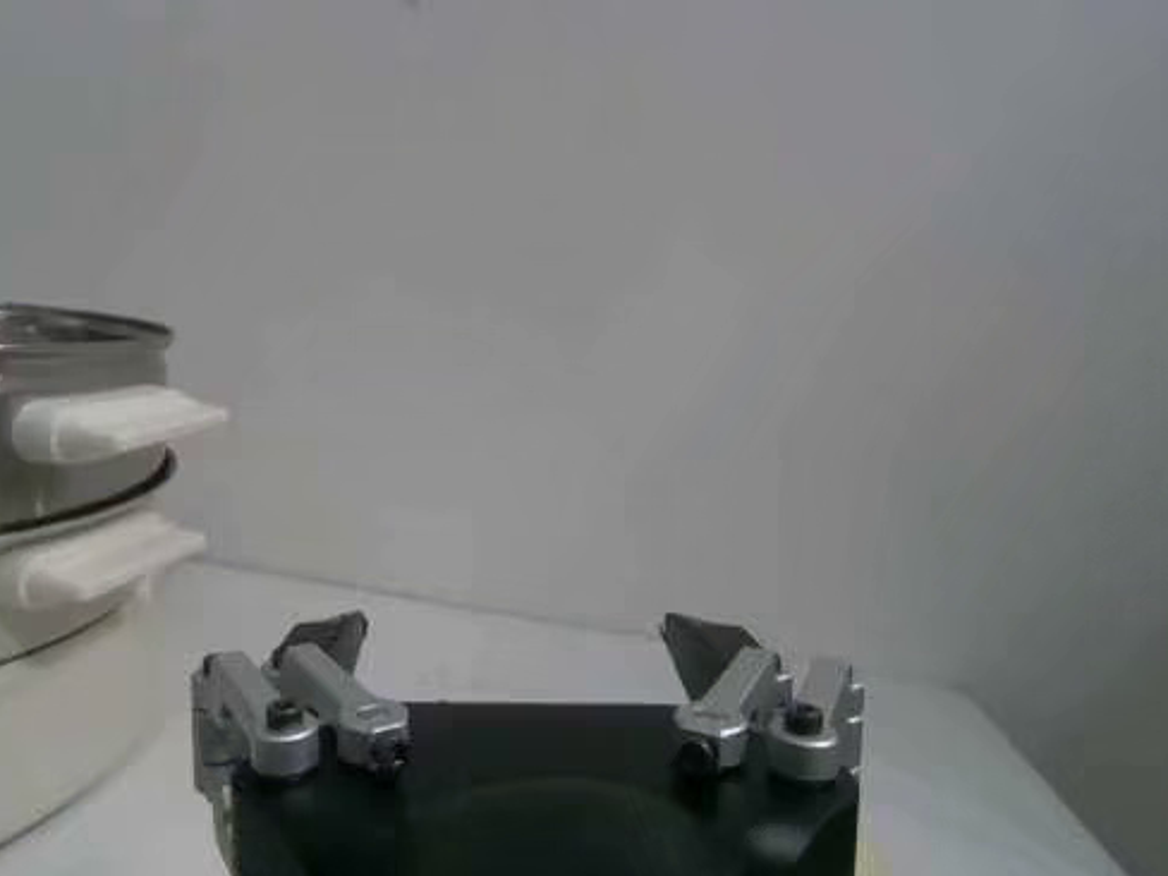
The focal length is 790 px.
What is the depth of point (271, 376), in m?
0.650
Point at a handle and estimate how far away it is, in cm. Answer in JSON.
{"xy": [75, 429], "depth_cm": 29.5}
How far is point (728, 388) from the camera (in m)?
0.574
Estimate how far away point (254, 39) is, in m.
0.610
